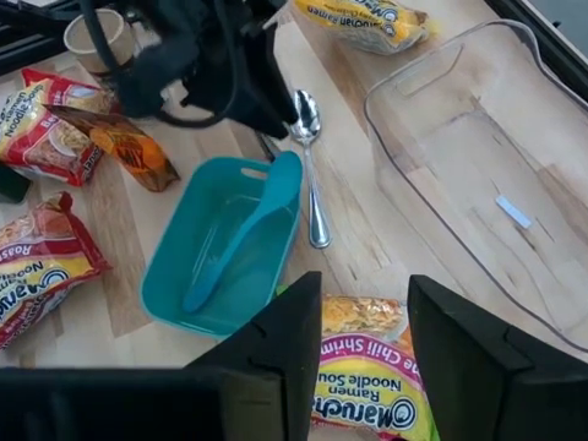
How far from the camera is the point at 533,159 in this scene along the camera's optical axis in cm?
38.7

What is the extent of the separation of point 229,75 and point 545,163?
12.64 inches

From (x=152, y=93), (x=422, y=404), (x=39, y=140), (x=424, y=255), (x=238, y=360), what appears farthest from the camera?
(x=39, y=140)

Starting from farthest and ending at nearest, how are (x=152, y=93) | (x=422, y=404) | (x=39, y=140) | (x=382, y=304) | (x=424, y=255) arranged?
(x=39, y=140) > (x=424, y=255) > (x=382, y=304) > (x=422, y=404) > (x=152, y=93)

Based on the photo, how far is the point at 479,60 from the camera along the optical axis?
1.468ft

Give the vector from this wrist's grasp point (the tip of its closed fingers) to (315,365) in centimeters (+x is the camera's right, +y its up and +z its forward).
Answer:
(-1.6, -1.4, -1.7)

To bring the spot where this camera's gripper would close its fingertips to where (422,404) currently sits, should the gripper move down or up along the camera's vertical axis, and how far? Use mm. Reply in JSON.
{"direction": "down", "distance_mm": 112}

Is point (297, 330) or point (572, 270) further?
point (572, 270)

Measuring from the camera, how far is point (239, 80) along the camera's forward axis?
279 mm

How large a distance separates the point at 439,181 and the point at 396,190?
0.04 m

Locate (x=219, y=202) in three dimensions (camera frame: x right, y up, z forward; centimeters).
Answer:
(-7.4, 1.8, 41.1)

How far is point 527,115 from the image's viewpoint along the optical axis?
40.8 centimetres

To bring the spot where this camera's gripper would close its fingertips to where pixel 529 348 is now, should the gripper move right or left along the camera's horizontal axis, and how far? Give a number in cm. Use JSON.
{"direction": "right", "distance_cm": 1.8}

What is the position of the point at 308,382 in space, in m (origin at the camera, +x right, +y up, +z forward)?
(0.003, -0.033, 0.081)

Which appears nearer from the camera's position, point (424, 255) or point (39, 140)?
point (424, 255)

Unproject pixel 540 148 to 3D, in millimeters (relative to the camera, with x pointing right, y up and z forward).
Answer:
(257, 75, 390)

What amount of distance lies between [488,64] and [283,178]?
0.29 metres

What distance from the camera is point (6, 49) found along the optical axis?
551 mm

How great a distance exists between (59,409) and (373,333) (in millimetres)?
290

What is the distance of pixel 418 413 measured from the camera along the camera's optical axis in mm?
272

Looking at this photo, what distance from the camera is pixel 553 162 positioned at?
382 millimetres

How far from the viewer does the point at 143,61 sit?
0.23 metres

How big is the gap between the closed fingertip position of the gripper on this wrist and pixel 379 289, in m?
0.26

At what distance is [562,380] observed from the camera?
4.4 centimetres

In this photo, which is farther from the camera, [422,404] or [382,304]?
[382,304]

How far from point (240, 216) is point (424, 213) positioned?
18.5cm

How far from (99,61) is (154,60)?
20.6cm
